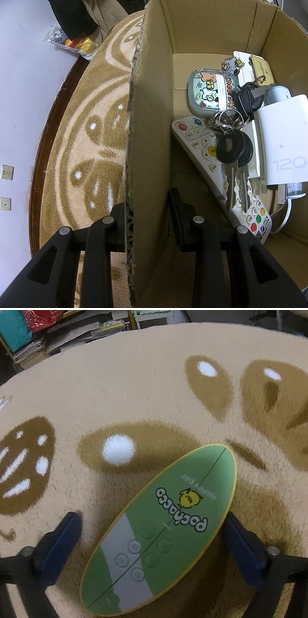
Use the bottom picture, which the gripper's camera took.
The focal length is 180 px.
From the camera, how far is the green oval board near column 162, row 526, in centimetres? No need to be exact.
Roughly 10 centimetres.

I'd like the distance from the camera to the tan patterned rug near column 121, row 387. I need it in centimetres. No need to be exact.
About 17 centimetres.

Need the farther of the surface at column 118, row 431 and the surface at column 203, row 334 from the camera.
The farther one is the surface at column 203, row 334.

